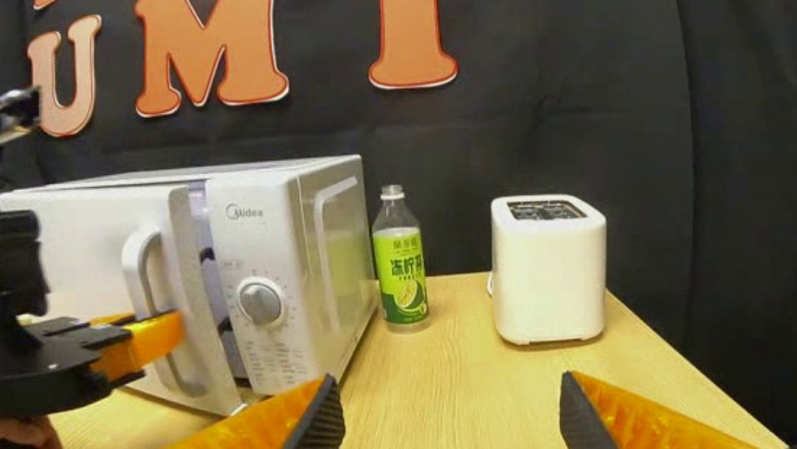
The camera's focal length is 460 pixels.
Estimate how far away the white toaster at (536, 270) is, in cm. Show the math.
Real span ≈ 12.4 cm
Opposite edges: (492, 270), (606, 270)
Span in pixels = 606 - 492 = 114 px
Depth = focal length * real span / span in pixels = 460 * 12.4 / 114 = 50.0 cm
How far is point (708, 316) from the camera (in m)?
0.745
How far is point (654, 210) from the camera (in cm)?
80.8
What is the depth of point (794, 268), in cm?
57.6
